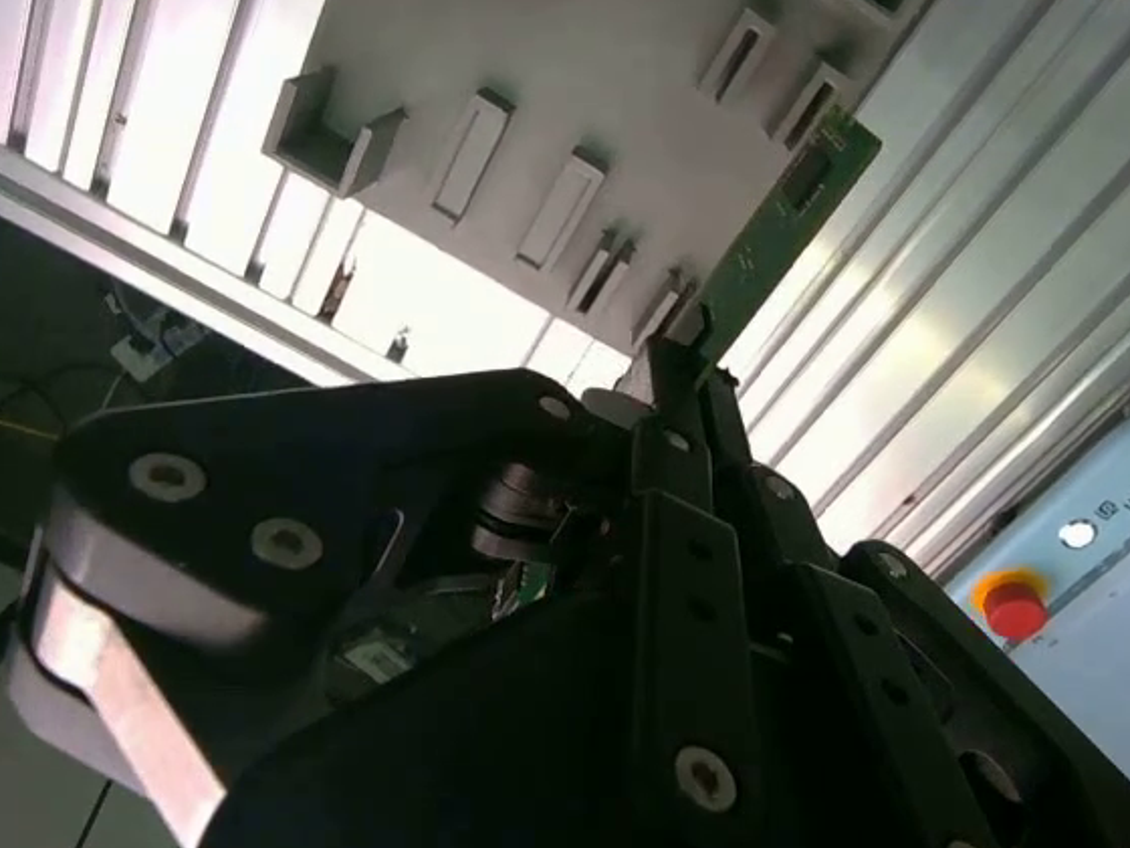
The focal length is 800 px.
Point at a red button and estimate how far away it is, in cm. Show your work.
Position in the image: (1015, 608)
Endpoints: (985, 610), (1046, 610)
Size in pixels = 1046 - 985 = 61 px
Actual size: about 2.9 cm
Distance = focal length * actual size / size in pixels = 800 * 2.9 / 61 = 38.0 cm
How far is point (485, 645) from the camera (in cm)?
7.7
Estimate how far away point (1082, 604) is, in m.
0.42
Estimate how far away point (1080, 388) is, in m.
0.40
